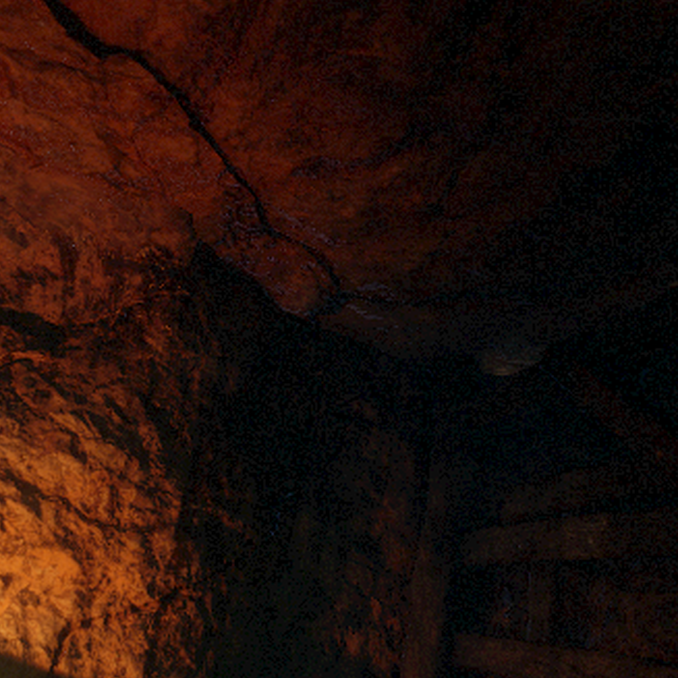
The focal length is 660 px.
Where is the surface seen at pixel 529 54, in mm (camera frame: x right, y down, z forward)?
(743, -1114, 2642)

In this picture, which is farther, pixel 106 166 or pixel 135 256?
pixel 135 256

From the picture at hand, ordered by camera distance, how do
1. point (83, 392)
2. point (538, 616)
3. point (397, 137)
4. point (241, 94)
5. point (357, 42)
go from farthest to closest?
point (83, 392)
point (538, 616)
point (397, 137)
point (241, 94)
point (357, 42)

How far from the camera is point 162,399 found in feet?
15.8

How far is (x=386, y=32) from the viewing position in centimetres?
265

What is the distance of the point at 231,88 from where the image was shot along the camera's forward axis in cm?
305

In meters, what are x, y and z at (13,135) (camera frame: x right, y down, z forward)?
(-1.85, -1.15, 3.72)

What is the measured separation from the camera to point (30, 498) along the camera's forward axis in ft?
14.6

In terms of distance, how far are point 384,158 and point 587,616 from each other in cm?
296

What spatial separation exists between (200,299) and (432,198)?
6.33 feet

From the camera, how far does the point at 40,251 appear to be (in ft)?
15.7

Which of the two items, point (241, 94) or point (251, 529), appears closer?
point (241, 94)

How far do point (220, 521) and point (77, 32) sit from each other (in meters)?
3.28

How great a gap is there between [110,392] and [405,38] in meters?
3.17

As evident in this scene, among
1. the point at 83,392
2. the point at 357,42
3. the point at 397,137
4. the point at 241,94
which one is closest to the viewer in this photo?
the point at 357,42

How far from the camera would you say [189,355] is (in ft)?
15.8

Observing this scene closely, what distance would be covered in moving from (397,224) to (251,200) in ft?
2.99

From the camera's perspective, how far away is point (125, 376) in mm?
4705

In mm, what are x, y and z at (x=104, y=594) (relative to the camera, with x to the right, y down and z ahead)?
(-1584, 1717, 4398)

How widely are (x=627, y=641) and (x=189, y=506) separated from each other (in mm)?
2873

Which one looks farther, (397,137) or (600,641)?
(600,641)

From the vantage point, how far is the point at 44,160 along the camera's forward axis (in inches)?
154

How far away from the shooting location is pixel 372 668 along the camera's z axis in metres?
4.96
